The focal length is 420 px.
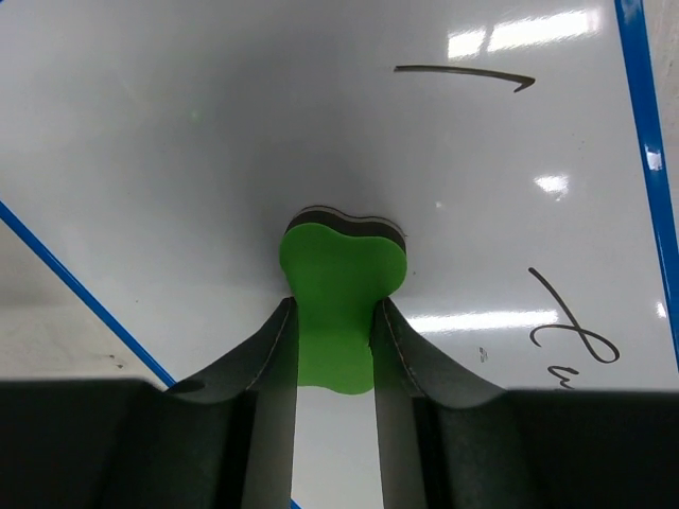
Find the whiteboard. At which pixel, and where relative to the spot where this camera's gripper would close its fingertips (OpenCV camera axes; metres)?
[212,127], offset (-0.039, -0.059, -0.019)

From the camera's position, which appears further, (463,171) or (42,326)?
(42,326)

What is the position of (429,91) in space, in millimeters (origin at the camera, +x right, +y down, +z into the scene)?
(26, -49, 119)

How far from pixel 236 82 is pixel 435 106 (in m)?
0.060

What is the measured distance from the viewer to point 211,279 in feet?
0.529

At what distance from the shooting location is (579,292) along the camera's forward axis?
151 mm

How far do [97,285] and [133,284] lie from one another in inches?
0.64

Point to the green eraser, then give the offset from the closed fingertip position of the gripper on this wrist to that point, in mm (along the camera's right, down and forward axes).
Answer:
[342, 265], offset (2, -16, -15)

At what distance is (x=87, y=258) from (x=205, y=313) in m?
0.050

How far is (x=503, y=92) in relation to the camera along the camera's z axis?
0.387 feet

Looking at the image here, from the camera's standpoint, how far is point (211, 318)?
0.564ft

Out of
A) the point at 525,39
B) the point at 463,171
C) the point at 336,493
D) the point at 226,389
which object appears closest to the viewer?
the point at 226,389

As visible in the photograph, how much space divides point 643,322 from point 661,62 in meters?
0.093

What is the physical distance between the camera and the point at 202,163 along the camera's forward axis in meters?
0.137

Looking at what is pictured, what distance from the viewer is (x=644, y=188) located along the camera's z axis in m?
0.129

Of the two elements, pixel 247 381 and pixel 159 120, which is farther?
pixel 159 120

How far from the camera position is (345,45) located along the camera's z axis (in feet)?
0.376

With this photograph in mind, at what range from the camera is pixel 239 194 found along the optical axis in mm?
141

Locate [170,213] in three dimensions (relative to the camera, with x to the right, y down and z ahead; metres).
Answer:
(-0.061, -0.017, 0.147)
